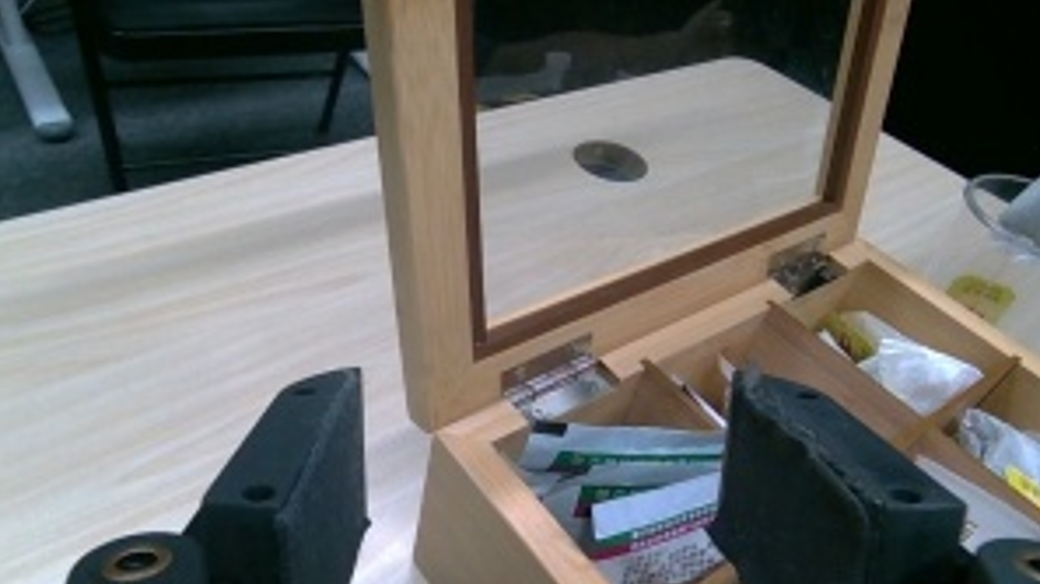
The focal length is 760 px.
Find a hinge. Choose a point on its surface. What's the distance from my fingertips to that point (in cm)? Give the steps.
Where the fingertips would meet: at (547, 442), depth ≈ 11.4 cm
Hinge: at (562, 379), depth ≈ 24.6 cm
Ahead = object depth - fingertip depth = 24.6 - 11.4 = 13.2 cm
Right of the fingertips ≈ 1.6 cm
Down from the fingertips ≈ -1.1 cm
Straight-line distance = √(ahead² + right² + down²) = √(13.2² + 1.6² + (-1.1)²) = 13.3 cm
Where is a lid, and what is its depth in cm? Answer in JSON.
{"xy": [628, 117], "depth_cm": 23.3}
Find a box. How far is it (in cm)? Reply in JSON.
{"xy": [688, 295], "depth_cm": 27.4}
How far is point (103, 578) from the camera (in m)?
0.065
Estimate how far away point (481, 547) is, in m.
0.226
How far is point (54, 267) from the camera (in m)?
0.354
